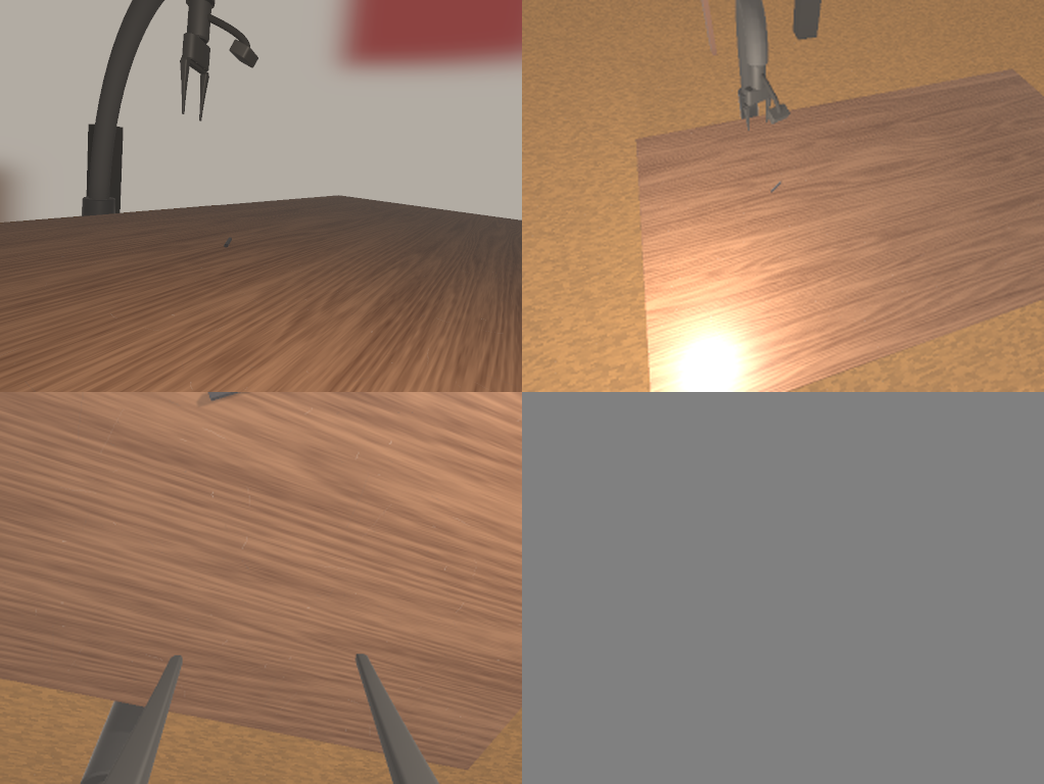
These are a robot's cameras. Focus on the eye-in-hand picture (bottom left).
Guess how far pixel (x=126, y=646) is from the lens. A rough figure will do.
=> 44 centimeters
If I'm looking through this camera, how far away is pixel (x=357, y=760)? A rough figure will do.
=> 189 centimeters
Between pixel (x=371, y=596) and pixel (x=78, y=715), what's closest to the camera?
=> pixel (x=371, y=596)
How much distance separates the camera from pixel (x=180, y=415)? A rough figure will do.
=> 32 centimeters
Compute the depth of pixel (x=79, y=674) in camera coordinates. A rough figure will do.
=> 46 centimeters
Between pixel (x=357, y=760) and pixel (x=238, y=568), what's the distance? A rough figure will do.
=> 181 centimeters
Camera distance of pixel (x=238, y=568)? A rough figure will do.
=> 40 centimeters
